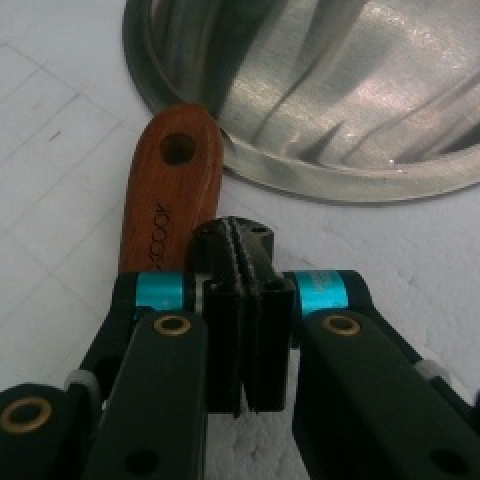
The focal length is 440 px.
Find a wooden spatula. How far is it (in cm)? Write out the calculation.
Pixel: (165, 197)
Endpoints: (129, 185), (218, 196)
Span in the image = sqrt((218 - 129)^2 + (196 - 185)^2) = 90 px
True span ≈ 2.3 cm
Depth = focal length * true span / span in the image = 440 * 2.3 / 90 = 11.2 cm
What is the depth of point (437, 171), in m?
0.115
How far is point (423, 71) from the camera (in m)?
0.128
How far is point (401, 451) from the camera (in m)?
0.045
